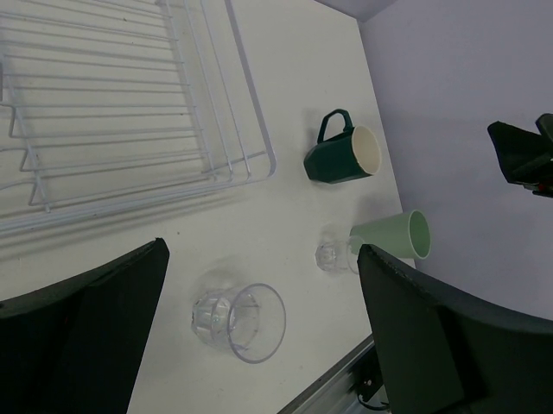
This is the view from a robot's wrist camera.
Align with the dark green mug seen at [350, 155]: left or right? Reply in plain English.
With the gripper as reference, the dark green mug seen at [350, 155] sits to the right.
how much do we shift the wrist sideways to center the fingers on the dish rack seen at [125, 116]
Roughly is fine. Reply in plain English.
The lateral shift required before the jaws line up with the dish rack seen at [125, 116] is 17 centimeters left.
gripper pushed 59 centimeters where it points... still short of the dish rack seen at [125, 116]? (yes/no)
no
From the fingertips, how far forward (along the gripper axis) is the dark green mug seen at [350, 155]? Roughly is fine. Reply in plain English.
Depth-wise, along the approach, the dark green mug seen at [350, 155] lies in front of the fingers by 32 centimeters.
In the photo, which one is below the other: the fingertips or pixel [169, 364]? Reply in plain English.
Pixel [169, 364] appears below the fingertips in the photo.
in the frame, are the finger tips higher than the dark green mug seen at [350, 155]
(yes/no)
No.
